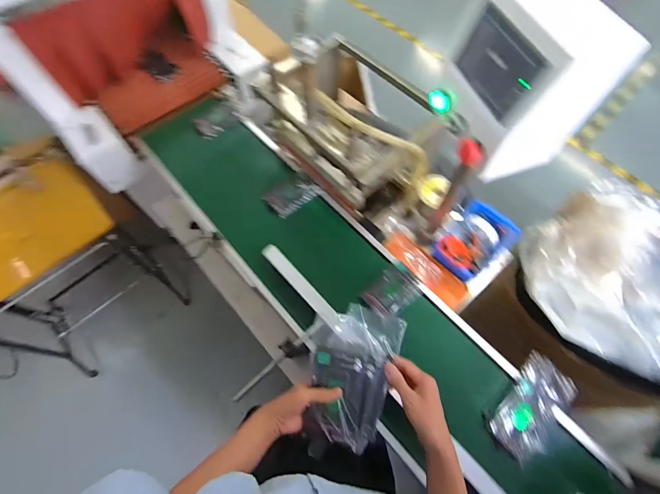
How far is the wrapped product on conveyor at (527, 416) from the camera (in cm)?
68.3
